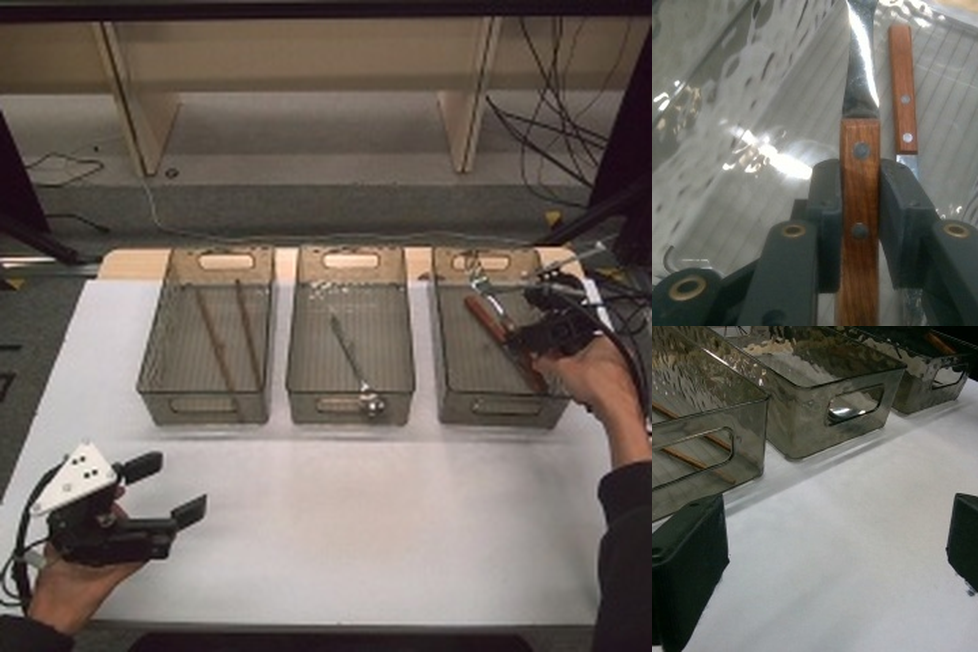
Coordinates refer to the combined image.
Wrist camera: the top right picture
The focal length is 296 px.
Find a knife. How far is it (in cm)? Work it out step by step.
Position in the image: (857, 169)
Endpoints: (840, 163), (879, 163)
Size in the image = 879 − 840 = 39 px
Actual size ≈ 1.1 cm
Distance from the camera = focal length × actual size / size in the image = 296 × 1.1 / 39 = 8.3 cm
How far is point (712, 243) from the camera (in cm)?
18.0
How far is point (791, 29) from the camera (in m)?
0.189
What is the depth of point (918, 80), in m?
0.212
